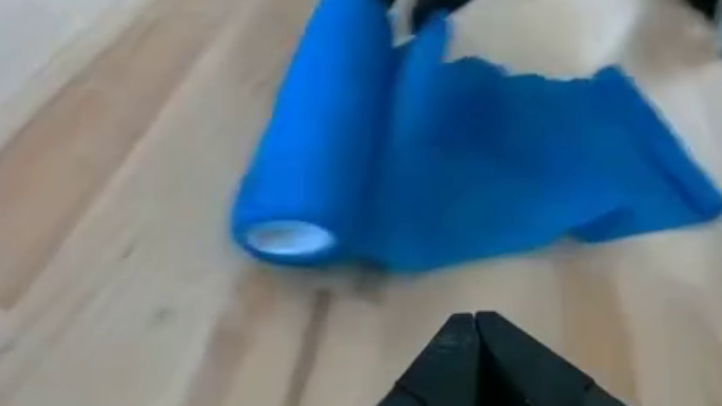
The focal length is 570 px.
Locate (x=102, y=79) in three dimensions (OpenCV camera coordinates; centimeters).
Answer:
(-8.7, -4.1, 20.2)

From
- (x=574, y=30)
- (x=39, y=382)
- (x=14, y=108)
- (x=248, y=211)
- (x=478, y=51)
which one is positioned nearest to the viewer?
(x=39, y=382)

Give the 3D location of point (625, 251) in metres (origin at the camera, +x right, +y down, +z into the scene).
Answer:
(0.111, 0.020, 0.226)

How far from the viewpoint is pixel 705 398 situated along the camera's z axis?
18.5 cm

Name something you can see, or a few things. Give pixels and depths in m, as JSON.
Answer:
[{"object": "roll", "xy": [309, 168], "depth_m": 0.160}]

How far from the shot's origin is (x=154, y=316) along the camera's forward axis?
0.150 m

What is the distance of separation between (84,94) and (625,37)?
0.346 metres

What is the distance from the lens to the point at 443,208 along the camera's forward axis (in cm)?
21.1

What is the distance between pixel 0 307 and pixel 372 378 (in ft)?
0.304

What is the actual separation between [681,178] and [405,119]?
0.153 m

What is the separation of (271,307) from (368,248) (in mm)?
39

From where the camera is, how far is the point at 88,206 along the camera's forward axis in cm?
16.7

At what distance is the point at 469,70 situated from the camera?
28.3 centimetres

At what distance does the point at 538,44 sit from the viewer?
33.1 cm

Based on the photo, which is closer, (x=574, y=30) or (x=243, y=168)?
(x=243, y=168)

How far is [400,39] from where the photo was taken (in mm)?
237

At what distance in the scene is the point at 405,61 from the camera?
230 mm

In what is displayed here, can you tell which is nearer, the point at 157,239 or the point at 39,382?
the point at 39,382
